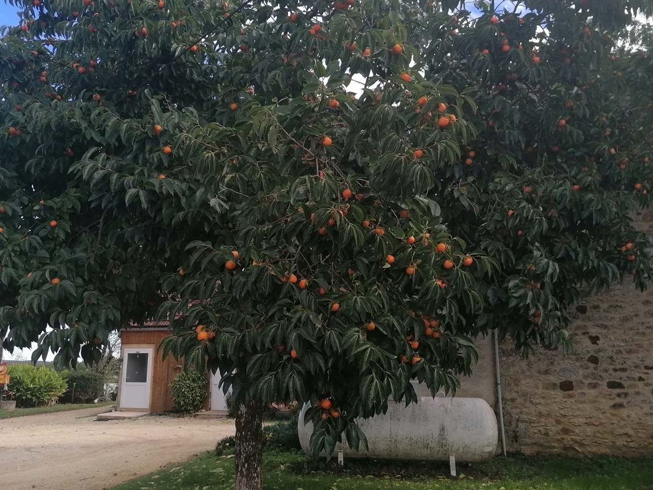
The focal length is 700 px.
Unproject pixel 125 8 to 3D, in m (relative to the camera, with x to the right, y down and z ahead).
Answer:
(-1.85, -2.16, 6.29)

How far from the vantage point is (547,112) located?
6189mm

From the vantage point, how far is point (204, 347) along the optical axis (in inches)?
174

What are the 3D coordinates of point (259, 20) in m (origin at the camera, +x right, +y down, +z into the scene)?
(-0.63, -2.12, 6.55)

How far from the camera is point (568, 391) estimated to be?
1037 centimetres

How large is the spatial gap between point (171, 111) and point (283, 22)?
4.37ft

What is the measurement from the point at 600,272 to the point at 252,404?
3.33 meters

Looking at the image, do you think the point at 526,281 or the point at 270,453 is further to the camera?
the point at 270,453

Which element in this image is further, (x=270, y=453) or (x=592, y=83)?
(x=270, y=453)

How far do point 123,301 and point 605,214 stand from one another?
413cm

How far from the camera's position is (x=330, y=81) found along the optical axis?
472 cm

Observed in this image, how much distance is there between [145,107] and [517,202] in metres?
3.37

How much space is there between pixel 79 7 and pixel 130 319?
2.91 meters

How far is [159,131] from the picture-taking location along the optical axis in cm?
547

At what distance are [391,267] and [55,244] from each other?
2.77m

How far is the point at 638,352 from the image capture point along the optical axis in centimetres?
1033

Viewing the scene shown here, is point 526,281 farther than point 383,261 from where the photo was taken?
Yes

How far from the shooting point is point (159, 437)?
1579 centimetres

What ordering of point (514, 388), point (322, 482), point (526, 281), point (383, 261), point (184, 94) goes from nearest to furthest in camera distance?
point (383, 261) → point (526, 281) → point (184, 94) → point (322, 482) → point (514, 388)

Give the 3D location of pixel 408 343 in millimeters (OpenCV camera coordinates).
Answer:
(538, 646, 4637)

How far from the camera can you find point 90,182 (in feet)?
18.5

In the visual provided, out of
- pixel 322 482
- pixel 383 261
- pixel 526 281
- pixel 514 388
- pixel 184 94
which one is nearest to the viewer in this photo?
pixel 383 261

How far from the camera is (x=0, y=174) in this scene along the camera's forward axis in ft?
18.2
